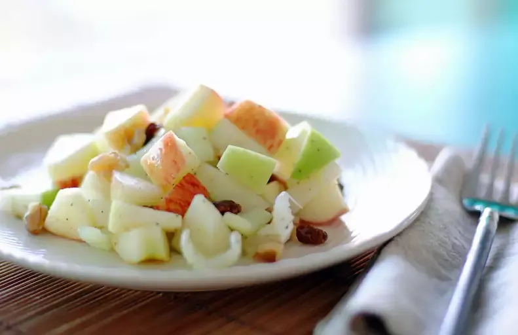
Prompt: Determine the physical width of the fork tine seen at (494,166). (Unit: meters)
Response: Probably around 0.003 m.

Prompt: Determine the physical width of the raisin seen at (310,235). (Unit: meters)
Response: Probably around 0.007 m.

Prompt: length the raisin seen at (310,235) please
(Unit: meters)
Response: I'd say 0.012 m.

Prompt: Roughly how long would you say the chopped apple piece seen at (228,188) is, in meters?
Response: Roughly 0.032 m.

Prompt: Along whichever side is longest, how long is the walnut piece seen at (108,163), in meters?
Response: Around 0.016 m long.

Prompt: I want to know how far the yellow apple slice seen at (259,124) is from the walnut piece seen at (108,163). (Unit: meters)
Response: Around 0.066 m, point to point.

